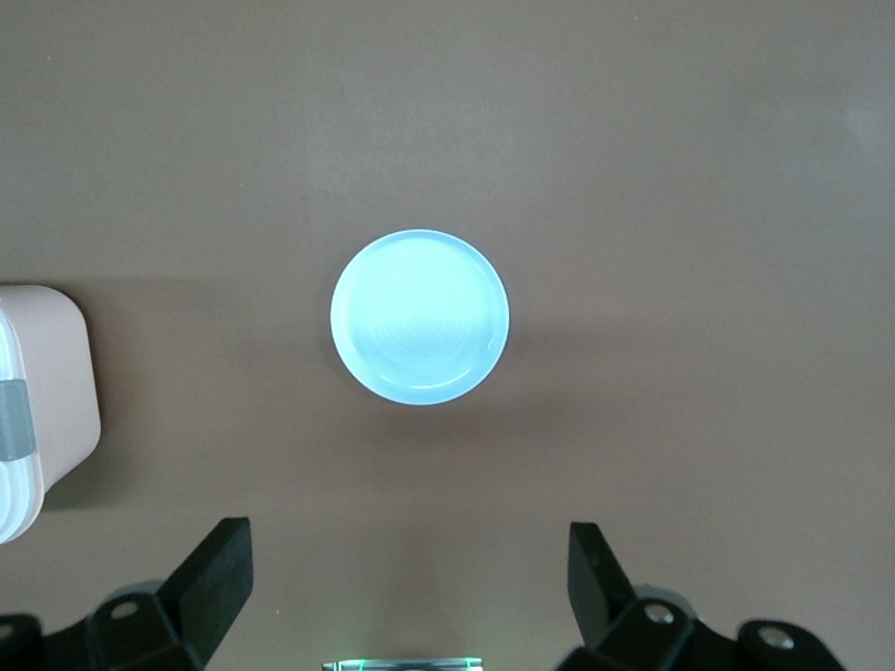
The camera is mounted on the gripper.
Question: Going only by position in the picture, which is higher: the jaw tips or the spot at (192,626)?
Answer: the jaw tips

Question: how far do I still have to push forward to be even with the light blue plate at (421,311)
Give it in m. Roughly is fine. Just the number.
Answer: 0.42

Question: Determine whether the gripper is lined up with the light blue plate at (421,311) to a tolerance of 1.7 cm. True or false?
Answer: false

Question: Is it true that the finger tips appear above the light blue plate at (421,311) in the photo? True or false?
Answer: false

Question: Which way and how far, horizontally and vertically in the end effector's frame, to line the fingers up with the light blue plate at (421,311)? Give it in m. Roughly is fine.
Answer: 0.02 to the left, 0.04 up

